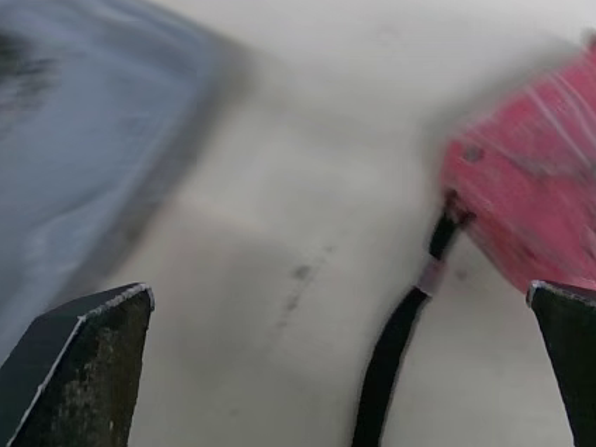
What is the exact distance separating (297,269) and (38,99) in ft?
0.269

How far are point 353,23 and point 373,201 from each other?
0.057 metres

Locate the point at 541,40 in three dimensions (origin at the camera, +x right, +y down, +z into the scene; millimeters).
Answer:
(68, -51, 159)

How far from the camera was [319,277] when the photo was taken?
131mm

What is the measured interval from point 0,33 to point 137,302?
10.4 cm

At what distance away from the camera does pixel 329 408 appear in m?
0.118

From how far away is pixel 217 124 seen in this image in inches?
5.94

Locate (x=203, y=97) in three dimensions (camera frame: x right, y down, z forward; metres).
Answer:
(-0.023, -0.031, 0.138)

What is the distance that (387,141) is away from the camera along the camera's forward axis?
147mm

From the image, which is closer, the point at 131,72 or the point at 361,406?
the point at 361,406

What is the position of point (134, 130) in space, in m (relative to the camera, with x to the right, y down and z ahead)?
(-0.043, -0.024, 0.145)

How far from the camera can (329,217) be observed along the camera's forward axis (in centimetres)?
13.8

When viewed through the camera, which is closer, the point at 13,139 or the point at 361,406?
the point at 361,406

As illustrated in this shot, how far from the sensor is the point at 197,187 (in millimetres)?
142

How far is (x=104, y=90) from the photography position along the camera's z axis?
148 millimetres

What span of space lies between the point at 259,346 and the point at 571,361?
0.209 feet

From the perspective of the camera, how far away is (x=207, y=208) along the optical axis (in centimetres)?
14.0

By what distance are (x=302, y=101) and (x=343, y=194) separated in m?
0.030

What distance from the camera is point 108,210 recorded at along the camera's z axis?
0.123 meters

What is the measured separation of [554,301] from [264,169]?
0.252 feet

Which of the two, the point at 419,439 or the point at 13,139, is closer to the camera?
the point at 419,439
